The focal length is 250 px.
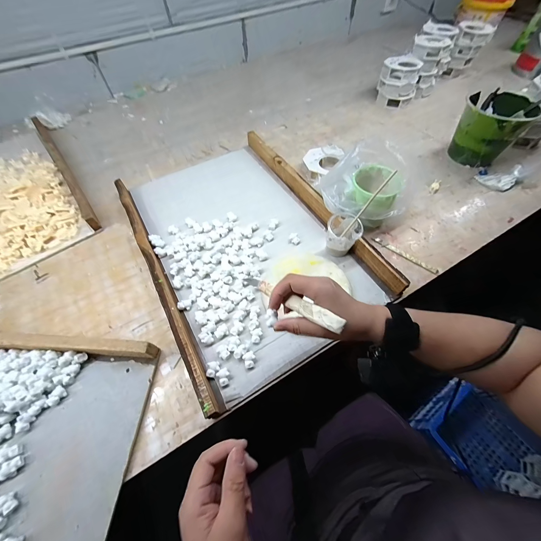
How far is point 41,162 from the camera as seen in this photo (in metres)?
0.717

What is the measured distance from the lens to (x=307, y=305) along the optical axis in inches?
11.23

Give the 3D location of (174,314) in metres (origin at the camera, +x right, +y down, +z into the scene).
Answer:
(-0.163, 0.074, 0.418)

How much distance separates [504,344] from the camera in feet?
0.886

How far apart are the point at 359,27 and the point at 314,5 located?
0.909ft

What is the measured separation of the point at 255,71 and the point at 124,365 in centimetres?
123.1

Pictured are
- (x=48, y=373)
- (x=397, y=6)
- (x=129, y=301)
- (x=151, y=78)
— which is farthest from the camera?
(x=397, y=6)

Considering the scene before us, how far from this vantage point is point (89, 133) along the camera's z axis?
2.680 feet

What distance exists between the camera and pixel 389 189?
1.802 ft

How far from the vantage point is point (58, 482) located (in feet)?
1.090

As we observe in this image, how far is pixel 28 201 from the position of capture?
609 mm

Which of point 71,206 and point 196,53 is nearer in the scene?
point 71,206

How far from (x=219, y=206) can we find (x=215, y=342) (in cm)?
33.5

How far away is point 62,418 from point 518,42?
6.436 feet

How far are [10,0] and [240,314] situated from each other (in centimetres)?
114.2

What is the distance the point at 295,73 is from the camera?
42.24 inches

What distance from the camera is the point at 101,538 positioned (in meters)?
0.297

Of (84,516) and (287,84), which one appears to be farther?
(287,84)

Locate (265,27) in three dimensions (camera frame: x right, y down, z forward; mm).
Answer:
(-23, -1039, 1053)

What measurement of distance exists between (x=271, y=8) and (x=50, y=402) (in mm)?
1478

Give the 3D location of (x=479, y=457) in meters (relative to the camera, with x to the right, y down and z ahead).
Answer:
(0.831, 0.741, 0.977)

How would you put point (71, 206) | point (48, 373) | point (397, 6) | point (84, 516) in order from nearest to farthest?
point (84, 516)
point (48, 373)
point (71, 206)
point (397, 6)

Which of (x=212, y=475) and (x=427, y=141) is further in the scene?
(x=427, y=141)
